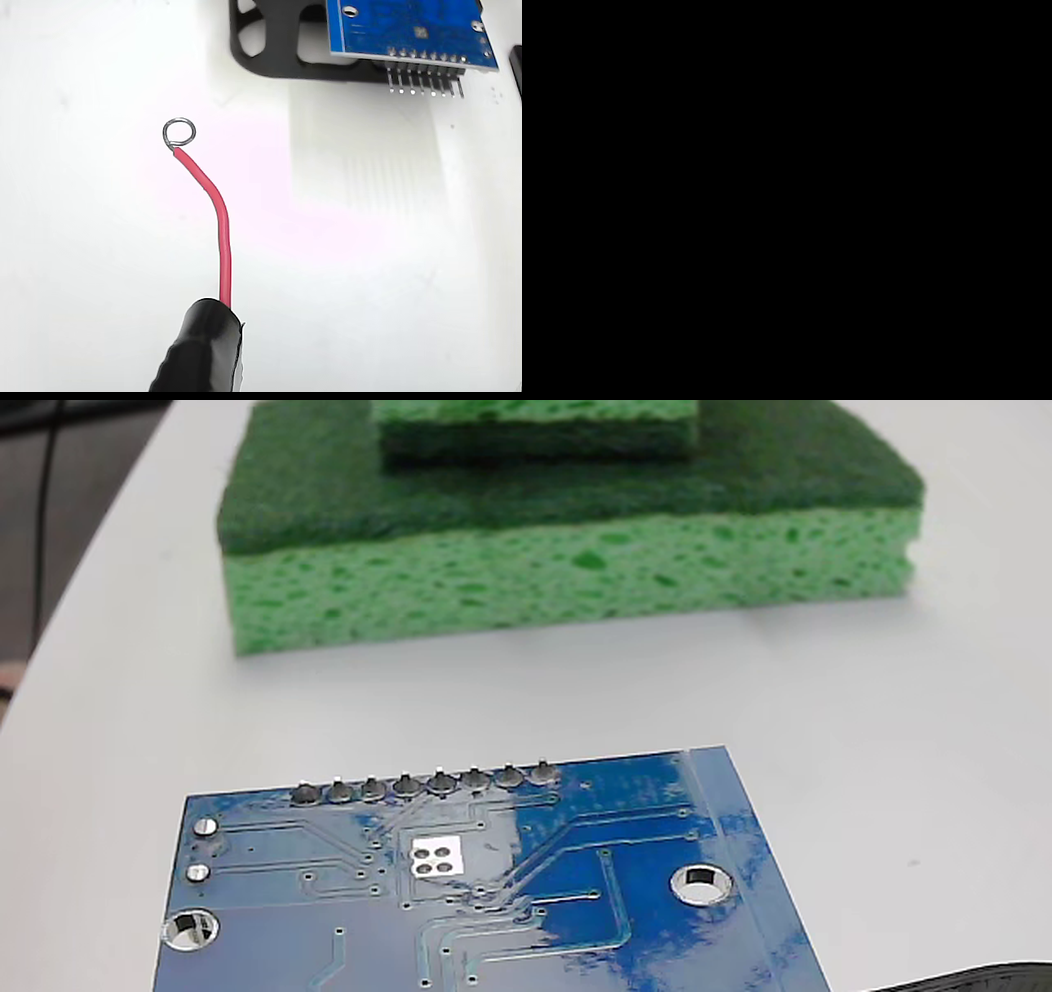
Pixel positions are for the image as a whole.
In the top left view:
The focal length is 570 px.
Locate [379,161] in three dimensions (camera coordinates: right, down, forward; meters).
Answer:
(0.060, -0.021, 0.322)

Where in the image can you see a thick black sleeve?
[203,346]

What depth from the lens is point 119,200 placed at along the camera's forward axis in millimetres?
306

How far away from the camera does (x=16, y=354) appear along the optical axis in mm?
258

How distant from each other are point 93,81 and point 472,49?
0.785 feet

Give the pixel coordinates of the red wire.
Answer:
[224, 222]

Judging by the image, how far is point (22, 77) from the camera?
13.99 inches

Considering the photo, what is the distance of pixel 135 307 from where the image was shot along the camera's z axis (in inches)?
10.85

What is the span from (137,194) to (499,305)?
0.21 metres

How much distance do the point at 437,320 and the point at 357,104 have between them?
14.3 cm

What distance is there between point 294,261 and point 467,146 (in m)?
0.13

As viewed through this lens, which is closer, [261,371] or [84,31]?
[261,371]

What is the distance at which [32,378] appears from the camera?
252 mm

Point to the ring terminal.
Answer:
(179,132)

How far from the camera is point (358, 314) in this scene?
27.6cm

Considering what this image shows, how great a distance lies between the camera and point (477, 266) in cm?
28.9

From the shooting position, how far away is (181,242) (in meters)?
0.29

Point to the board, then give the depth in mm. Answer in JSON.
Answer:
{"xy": [407, 25], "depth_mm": 270}

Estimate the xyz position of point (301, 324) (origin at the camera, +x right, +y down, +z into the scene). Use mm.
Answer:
(12, 62, 273)

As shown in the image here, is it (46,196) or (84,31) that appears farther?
(84,31)
